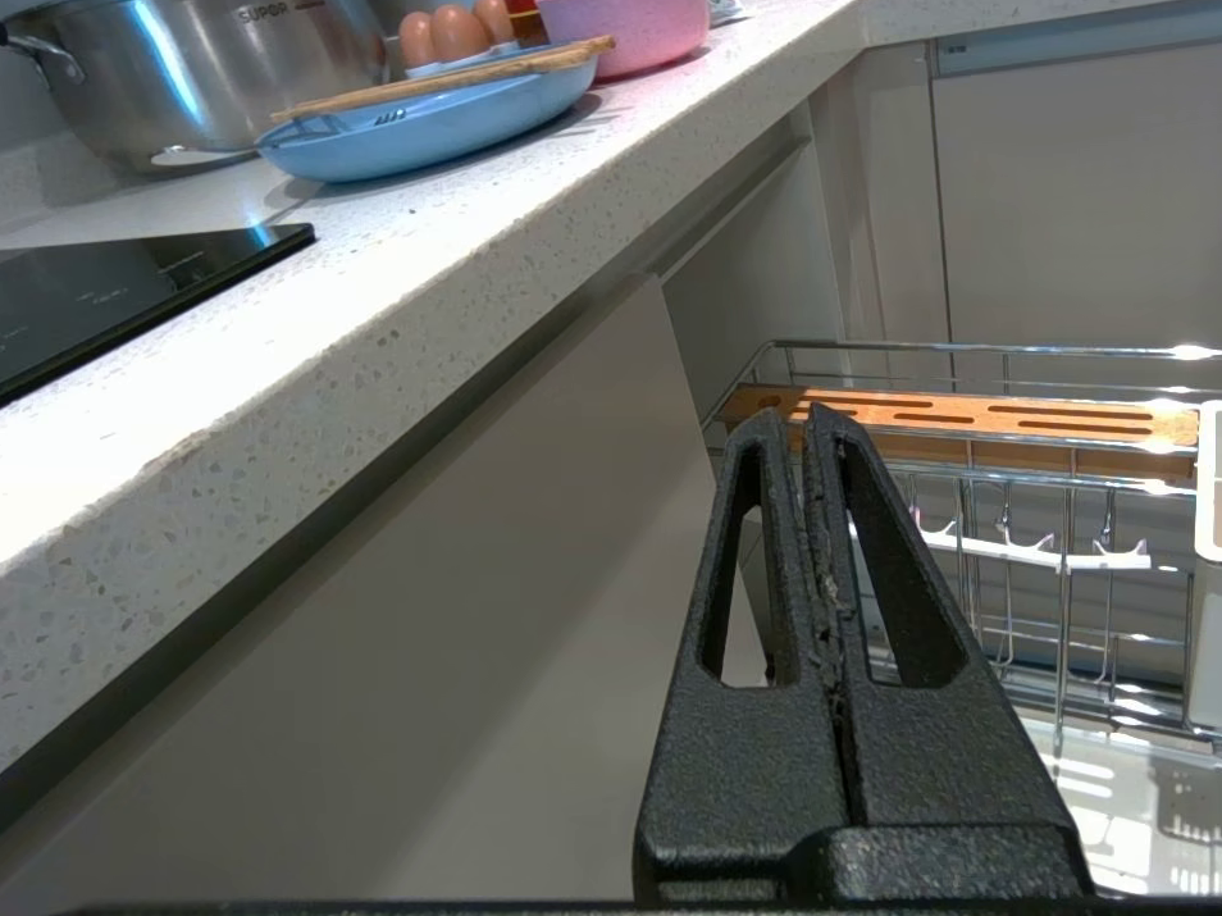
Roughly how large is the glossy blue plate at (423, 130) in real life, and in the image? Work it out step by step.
Physical size ≈ 16.2 cm
Endpoints: (270, 162), (579, 98)
Apparent size = √((579 - 270)² + (162 - 98)²) = 316 px
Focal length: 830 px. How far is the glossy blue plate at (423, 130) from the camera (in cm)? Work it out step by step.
Depth = focal length · physical size / apparent size = 830 · 16.2 / 316 = 42.6 cm
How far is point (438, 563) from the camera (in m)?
0.33
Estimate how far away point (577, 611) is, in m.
0.41
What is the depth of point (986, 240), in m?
0.73
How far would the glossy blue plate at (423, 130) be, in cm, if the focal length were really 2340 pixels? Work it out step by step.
Depth = focal length · physical size / apparent size = 2340 · 16.2 / 316 = 120.0 cm
